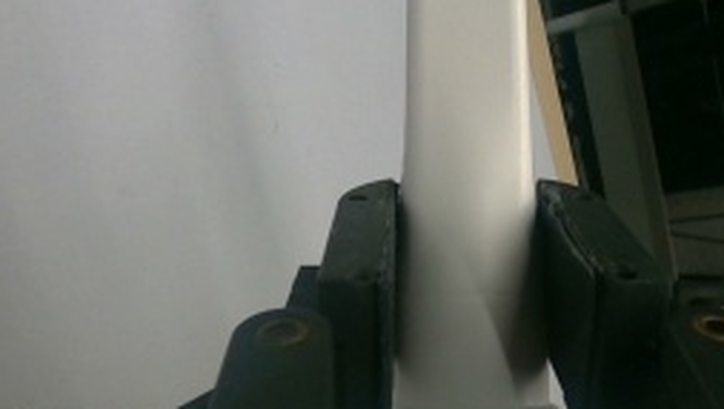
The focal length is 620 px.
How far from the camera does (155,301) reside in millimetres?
184

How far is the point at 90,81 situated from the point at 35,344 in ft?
0.23

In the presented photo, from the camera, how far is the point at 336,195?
249mm

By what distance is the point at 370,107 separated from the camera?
274 mm

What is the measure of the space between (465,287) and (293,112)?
16.8cm

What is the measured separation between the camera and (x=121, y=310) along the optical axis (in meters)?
0.18

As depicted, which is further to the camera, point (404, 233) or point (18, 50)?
point (18, 50)

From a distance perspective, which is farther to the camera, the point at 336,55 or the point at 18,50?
the point at 336,55

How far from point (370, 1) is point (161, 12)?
113 mm

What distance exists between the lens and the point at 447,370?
8.3cm

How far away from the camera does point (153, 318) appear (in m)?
0.18

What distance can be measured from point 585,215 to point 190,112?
0.15m

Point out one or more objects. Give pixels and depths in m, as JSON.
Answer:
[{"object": "white tube", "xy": [465, 141], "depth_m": 0.083}]

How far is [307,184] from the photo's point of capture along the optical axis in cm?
23.8

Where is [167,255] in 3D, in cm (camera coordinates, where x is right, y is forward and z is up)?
(-5.7, 18.9, -1.5)

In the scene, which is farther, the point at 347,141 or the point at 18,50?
the point at 347,141

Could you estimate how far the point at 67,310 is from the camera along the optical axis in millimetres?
165

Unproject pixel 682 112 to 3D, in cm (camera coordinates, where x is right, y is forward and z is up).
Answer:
(74.1, 137.6, 21.2)
